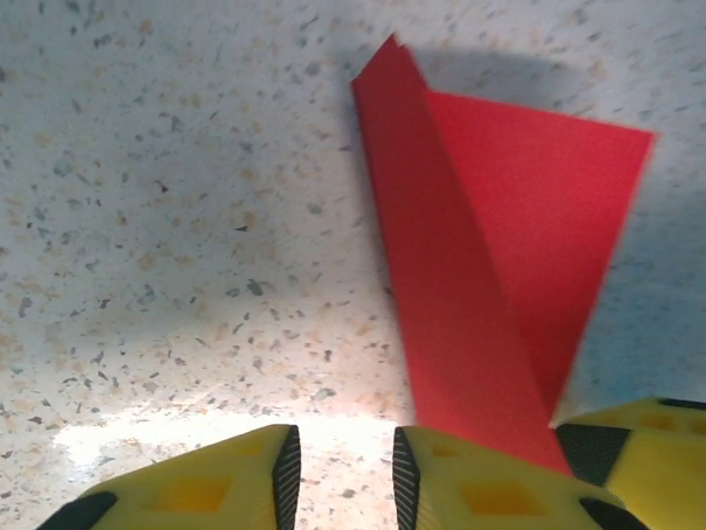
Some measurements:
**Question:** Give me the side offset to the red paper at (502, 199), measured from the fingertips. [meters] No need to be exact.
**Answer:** right by 0.05 meters

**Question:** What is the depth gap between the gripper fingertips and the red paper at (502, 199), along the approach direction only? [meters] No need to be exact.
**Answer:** 0.06 meters

